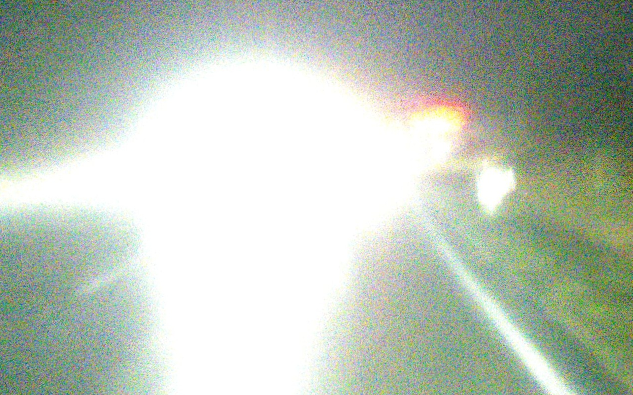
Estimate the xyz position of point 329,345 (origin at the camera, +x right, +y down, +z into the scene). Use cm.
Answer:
(9, 105, 1221)

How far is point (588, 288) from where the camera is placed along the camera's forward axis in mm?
15945

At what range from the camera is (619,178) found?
3051cm

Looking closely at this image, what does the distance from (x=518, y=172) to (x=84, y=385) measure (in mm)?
19053

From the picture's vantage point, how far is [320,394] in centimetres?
1011

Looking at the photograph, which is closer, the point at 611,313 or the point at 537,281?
the point at 611,313

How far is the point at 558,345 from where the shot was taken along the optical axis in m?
11.9

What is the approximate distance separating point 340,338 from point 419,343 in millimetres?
729

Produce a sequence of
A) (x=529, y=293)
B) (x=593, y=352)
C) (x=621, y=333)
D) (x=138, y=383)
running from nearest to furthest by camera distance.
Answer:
(x=138, y=383) < (x=593, y=352) < (x=621, y=333) < (x=529, y=293)

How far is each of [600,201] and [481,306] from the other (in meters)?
17.0

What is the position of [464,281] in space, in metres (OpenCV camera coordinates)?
(1.52, 0.86, 17.53)

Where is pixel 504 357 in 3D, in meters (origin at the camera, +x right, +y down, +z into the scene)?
(1.29, 1.09, 11.69)

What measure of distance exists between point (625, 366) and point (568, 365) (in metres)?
0.38

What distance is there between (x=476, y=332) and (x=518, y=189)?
15419 mm

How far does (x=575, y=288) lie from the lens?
632 inches

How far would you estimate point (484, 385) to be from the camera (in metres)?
10.1

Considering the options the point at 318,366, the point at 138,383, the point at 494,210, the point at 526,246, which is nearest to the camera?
the point at 138,383

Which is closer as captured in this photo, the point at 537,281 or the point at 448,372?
the point at 448,372

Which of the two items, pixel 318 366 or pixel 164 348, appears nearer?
pixel 318 366

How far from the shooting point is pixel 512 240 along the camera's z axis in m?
23.1

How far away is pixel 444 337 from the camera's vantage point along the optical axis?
1239cm

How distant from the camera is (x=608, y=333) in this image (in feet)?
42.2

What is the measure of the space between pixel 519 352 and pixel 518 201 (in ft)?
55.0
